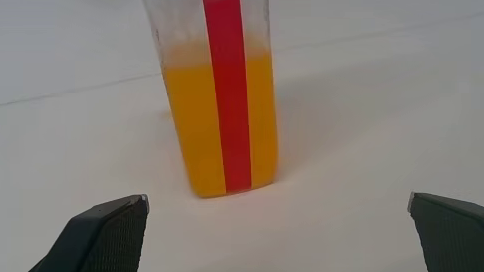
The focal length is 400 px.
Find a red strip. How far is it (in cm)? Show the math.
Pixel: (232, 117)
Endpoints: (212, 62), (244, 58)
Size in the image = sqrt((244 - 212)^2 + (62 - 58)^2) = 32 px
Physical size: about 1.2 cm
Distance = focal length * physical size / size in the image = 400 * 1.2 / 32 = 15.0 cm
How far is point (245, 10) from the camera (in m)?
0.140
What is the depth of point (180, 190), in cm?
18.9
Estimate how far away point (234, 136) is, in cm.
16.6
